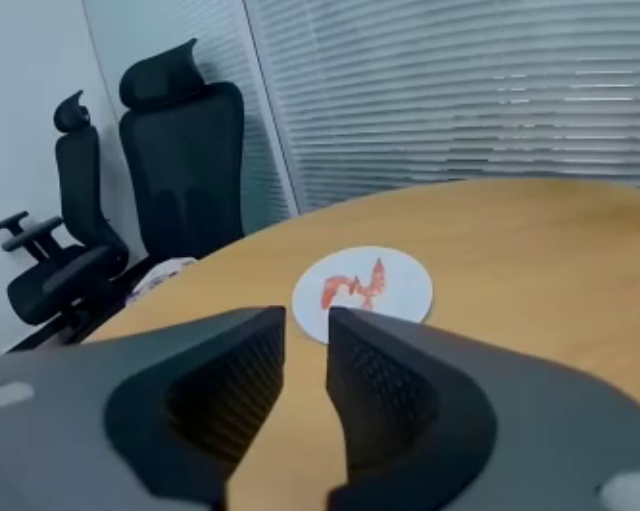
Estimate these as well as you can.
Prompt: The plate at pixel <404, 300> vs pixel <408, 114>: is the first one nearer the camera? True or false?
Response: true

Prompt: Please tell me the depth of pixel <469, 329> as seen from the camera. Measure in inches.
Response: Pixel <469, 329> sits about 10.6in away.

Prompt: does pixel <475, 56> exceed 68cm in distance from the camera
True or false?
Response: false

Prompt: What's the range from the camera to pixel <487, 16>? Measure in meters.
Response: About 0.329m from the camera.

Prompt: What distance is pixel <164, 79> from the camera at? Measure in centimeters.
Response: It's 65.0cm away.

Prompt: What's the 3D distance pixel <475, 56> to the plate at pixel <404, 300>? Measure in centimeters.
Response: Straight line: 42.2cm.

